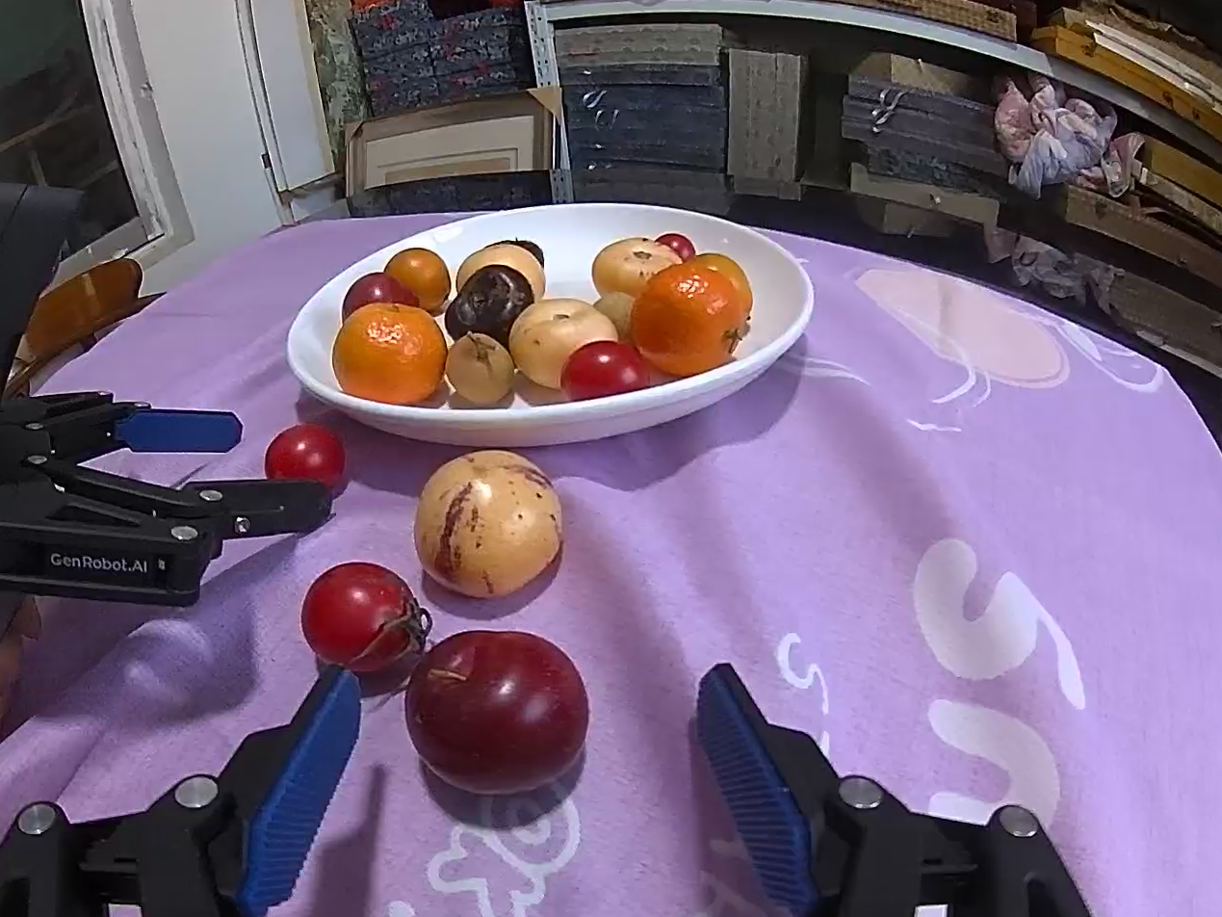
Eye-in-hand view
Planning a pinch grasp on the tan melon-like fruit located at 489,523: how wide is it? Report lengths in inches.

Roughly 1.7 in.

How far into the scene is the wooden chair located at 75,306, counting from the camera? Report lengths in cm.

Roughly 82.2 cm.

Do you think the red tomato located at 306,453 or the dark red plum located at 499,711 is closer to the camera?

The dark red plum.

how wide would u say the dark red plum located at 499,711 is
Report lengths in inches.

Roughly 1.6 in.

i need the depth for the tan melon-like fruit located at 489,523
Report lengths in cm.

Roughly 16.5 cm.

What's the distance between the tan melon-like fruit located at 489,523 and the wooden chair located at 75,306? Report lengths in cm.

Roughly 115.1 cm.

